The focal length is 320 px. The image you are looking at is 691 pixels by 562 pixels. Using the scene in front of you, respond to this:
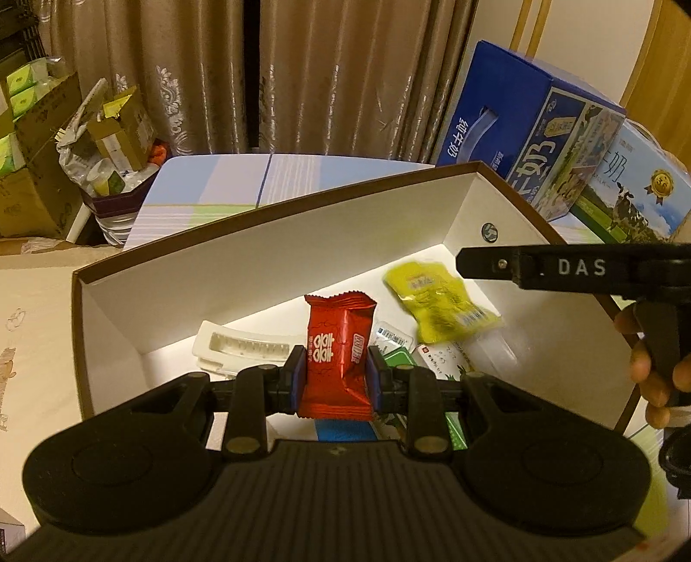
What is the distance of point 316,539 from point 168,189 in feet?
1.376

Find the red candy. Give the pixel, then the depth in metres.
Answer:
(338, 346), 0.139 metres

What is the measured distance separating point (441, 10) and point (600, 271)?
47.55 inches

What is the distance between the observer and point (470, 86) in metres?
0.261

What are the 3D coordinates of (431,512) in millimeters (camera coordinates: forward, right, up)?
(42, 16, -40)

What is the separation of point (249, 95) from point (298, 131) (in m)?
0.268

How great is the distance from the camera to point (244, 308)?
260mm

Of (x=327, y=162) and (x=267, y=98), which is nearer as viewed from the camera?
(x=327, y=162)

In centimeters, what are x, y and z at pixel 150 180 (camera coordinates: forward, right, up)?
(73.0, -49.9, 24.9)

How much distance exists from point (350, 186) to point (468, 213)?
15.4 centimetres

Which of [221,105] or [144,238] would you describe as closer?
[144,238]

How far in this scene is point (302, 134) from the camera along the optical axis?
1.308 m

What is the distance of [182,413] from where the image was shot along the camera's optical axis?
0.068 meters

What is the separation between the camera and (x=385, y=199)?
24.4 centimetres

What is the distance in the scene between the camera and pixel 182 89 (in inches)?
42.91

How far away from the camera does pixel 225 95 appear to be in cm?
108.7

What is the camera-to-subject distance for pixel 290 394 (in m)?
0.100

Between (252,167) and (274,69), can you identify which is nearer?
(252,167)

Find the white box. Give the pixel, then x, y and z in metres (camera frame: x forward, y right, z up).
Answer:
(277, 277), at (0.250, -0.048, -0.002)
